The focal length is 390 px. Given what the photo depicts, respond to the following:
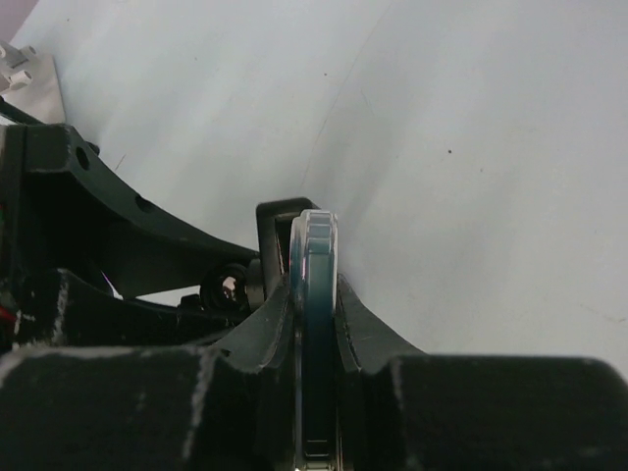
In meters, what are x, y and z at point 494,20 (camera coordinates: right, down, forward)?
(0.179, -0.223, 0.388)

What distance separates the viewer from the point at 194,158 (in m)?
0.41

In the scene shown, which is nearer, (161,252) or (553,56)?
(161,252)

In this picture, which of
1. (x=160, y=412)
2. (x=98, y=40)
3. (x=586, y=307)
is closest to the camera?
(x=160, y=412)

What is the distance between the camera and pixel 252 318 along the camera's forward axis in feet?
0.32

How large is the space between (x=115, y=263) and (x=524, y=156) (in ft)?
1.14

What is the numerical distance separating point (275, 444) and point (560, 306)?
32.8 centimetres

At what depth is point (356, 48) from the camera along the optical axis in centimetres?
40.6

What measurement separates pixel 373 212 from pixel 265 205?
0.20 metres

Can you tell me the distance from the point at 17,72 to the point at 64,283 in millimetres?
450

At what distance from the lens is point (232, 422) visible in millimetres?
49

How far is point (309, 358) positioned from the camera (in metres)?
0.11

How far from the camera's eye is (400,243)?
352mm

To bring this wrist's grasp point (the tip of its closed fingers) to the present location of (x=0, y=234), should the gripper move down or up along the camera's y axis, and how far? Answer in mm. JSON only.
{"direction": "up", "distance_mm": 18}

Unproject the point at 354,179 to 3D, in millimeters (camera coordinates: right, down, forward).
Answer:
(35, -57, 374)

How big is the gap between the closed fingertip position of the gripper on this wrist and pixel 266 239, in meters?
0.04

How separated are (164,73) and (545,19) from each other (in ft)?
1.34

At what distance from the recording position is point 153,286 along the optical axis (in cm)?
17.1

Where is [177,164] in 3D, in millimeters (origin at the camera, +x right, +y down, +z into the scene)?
(-152, -79, 410)

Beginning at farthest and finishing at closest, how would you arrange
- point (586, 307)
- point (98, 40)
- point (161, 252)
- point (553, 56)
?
point (98, 40), point (553, 56), point (586, 307), point (161, 252)

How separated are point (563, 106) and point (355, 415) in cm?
40.5

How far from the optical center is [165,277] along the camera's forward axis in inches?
6.72

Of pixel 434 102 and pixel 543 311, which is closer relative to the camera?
pixel 543 311

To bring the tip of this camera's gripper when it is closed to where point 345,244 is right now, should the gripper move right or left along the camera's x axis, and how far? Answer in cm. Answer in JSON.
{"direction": "right", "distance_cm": 2.7}

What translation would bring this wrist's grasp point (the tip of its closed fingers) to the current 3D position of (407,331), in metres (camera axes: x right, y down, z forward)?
(0.079, 0.064, 0.185)

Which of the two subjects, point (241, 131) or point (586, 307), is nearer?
point (586, 307)

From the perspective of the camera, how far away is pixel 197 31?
44.5 centimetres
